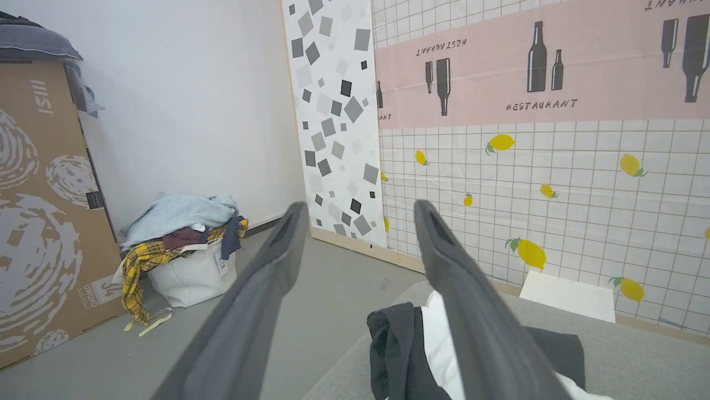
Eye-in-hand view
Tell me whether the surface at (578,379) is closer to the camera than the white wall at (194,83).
yes
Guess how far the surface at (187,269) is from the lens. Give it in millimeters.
1113mm or so.
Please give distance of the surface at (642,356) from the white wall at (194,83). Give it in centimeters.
Close to 186.5cm.
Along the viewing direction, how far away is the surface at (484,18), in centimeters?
It's roughly 82.6cm from the lens.
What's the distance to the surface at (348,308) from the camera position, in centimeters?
The depth is 109.6cm.
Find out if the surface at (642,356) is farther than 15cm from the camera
yes
